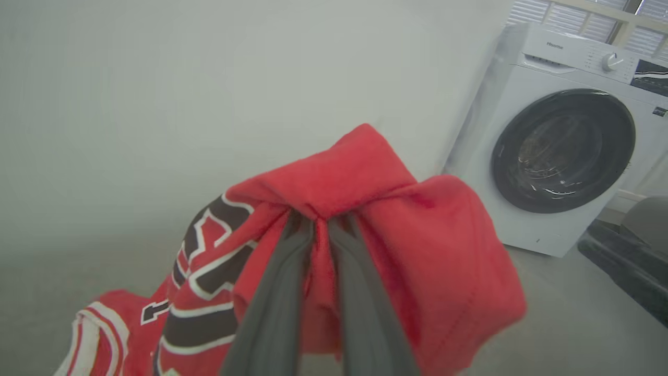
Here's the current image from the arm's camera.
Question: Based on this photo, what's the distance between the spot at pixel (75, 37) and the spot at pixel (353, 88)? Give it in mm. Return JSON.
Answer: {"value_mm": 525}

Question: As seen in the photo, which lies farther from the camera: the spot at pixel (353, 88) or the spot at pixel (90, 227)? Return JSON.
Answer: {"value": "spot at pixel (353, 88)"}

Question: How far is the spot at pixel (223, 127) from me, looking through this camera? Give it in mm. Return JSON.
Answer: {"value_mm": 520}

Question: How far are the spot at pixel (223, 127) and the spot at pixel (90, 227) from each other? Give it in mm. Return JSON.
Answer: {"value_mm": 311}

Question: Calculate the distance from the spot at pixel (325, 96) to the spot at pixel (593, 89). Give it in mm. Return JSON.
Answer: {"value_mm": 685}

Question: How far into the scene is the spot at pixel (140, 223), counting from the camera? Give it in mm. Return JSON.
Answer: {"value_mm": 512}

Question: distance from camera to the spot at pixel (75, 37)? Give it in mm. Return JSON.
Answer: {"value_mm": 351}

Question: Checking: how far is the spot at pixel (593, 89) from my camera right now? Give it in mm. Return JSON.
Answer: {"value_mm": 618}

